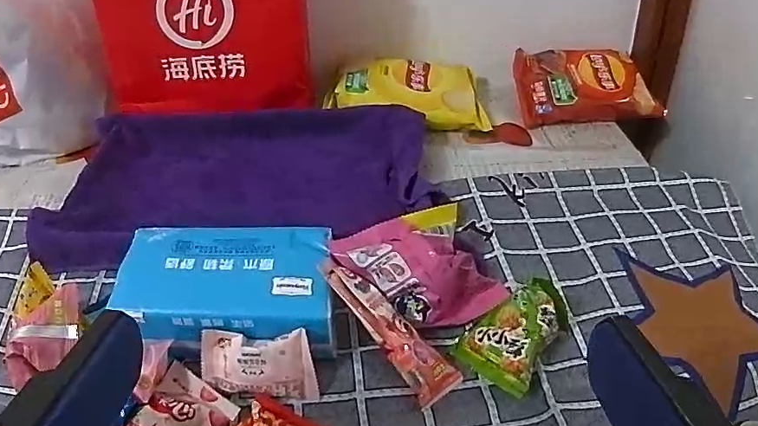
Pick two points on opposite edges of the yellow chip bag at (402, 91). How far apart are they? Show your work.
True span ≈ 16.7 cm
Edge pixels: (336, 84), (479, 101)
Span in pixels = sqrt((479 - 336)^2 + (101 - 84)^2) = 144 px
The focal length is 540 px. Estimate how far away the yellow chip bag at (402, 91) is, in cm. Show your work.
Depth = focal length * true span / span in pixels = 540 * 16.7 / 144 = 62.6 cm
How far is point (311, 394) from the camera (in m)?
0.331
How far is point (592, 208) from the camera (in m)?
0.484
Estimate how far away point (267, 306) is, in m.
0.329
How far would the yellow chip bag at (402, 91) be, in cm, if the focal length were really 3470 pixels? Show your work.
Depth = focal length * true span / span in pixels = 3470 * 16.7 / 144 = 402.4 cm
